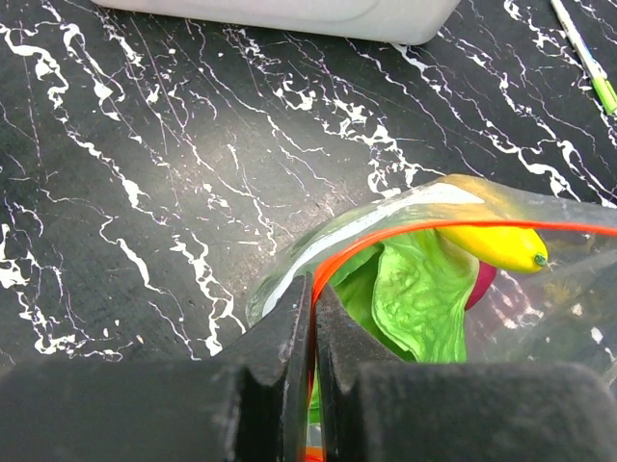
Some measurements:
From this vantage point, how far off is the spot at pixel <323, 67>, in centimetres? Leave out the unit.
44.1

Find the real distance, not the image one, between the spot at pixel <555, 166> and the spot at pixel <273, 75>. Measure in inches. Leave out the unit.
12.4

